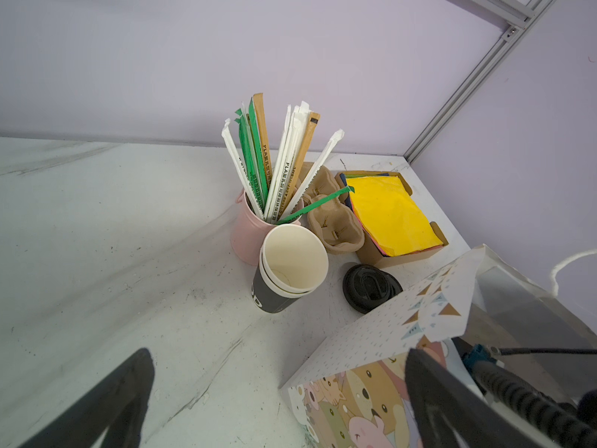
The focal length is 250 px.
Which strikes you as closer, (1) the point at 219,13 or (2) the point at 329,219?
(1) the point at 219,13

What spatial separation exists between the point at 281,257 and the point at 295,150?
0.15 metres

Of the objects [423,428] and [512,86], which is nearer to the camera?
[423,428]

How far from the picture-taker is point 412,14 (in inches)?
20.30

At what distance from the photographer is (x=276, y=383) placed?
344 millimetres

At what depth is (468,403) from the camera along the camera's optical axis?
74 mm

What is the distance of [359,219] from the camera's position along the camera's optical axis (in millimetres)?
521

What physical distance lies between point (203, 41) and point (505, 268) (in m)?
0.50

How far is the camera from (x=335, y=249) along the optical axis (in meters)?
0.45

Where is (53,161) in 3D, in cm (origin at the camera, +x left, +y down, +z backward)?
(40.7, -9.7, -39.0)

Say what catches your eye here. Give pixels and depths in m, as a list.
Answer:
- pink mug (245, 237): 0.384 m

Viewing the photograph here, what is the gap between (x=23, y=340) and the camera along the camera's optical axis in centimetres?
26.7

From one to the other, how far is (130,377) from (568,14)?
0.92 meters

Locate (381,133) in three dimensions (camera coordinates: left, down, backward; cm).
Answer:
(-24.8, -25.6, -77.5)

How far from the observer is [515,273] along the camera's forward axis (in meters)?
0.22

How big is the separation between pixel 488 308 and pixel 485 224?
60.4cm

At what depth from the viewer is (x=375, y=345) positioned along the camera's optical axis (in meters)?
0.21

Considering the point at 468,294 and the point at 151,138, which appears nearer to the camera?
the point at 468,294
